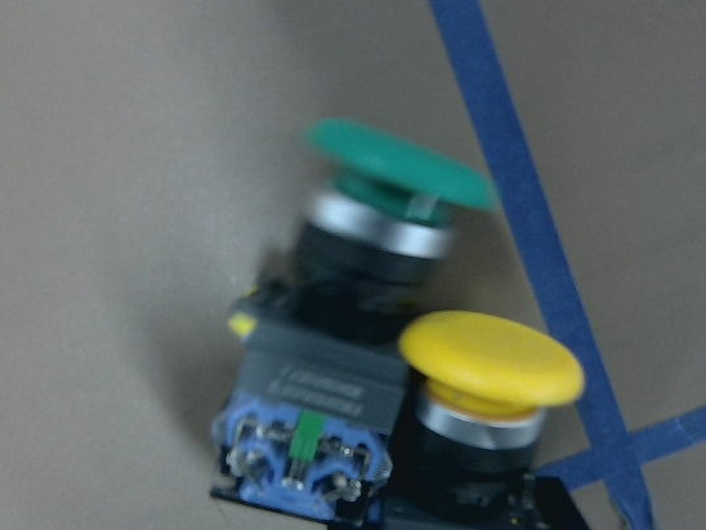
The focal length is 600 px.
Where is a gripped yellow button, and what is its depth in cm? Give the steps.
Position in the image: (490, 366)
Edge pixels: (399, 349), (582, 386)
Size in pixels = √((582 - 399)² + (386 - 349)²) = 187 px
Real size ≈ 4.2 cm
Depth = focal length × real size / size in pixels = 600 × 4.2 / 187 = 13.5 cm
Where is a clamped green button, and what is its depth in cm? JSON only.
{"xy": [410, 182], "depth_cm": 12.9}
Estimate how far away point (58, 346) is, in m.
0.162
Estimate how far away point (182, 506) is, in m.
0.174
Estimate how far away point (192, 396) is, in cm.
16.7
